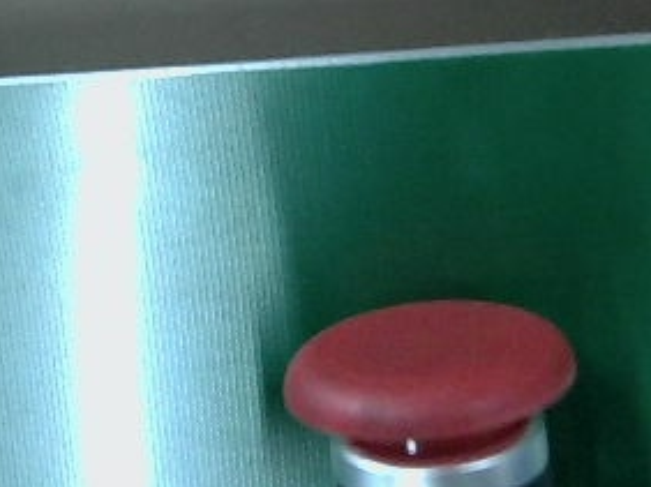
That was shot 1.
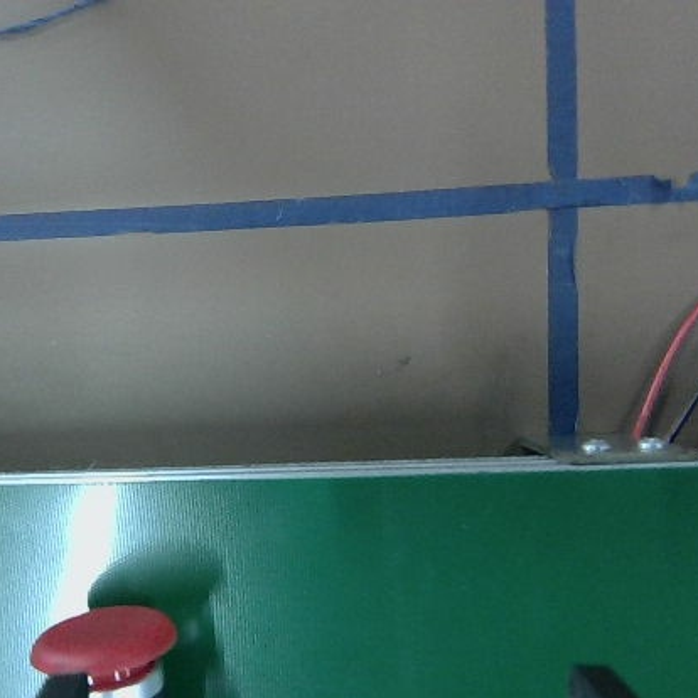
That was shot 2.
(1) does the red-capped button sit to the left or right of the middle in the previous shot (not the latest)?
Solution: right
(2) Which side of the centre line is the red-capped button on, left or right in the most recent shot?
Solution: left
